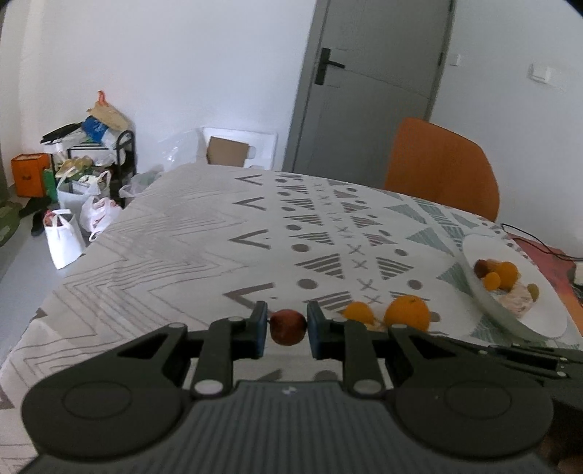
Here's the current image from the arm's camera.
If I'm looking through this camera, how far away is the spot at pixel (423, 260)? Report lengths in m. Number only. 0.315
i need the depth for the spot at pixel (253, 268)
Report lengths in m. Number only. 0.252
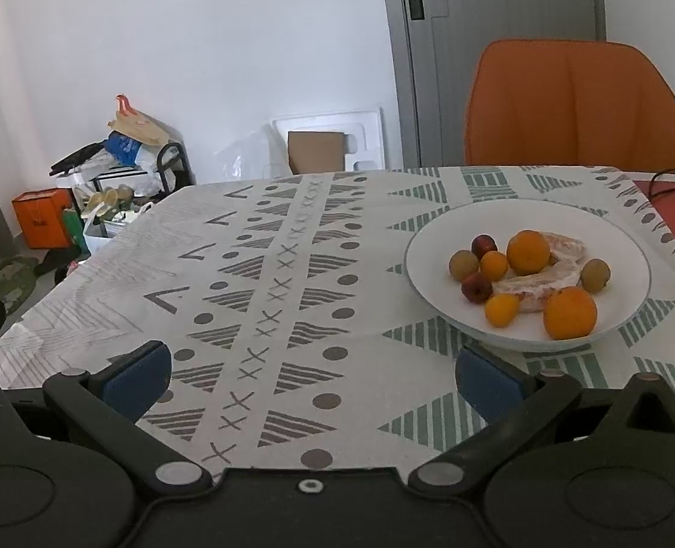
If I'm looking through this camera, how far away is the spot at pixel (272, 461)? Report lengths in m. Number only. 0.259
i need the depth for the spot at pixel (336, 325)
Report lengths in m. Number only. 0.363
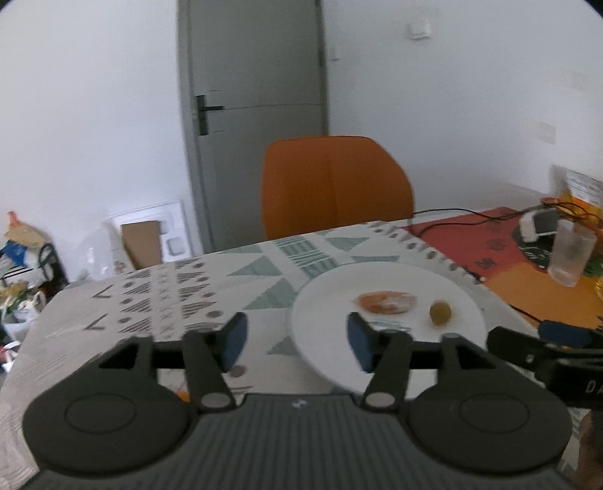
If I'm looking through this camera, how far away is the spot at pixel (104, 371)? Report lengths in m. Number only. 0.060
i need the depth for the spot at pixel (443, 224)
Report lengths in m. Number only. 0.570
